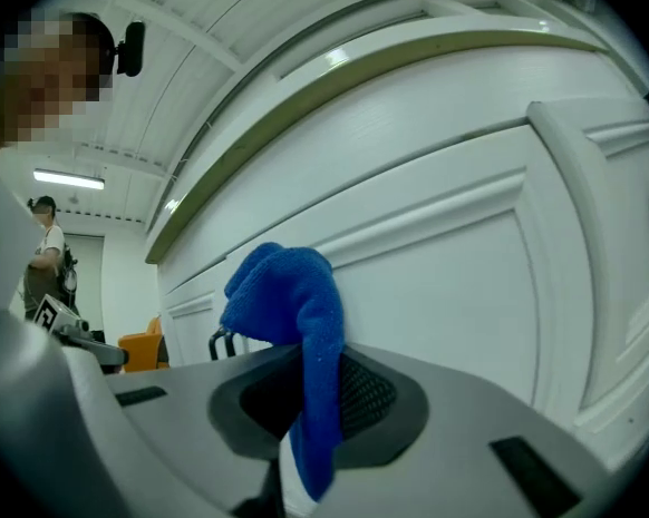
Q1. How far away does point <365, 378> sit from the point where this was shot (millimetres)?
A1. 66 mm.

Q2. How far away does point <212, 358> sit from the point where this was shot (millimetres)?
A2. 145 mm.

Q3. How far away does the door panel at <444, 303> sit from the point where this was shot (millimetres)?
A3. 86 mm.

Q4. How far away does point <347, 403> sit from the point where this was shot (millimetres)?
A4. 78 mm.

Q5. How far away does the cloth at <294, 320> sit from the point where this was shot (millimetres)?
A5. 97 mm.

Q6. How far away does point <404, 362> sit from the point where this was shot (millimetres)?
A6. 67 mm.

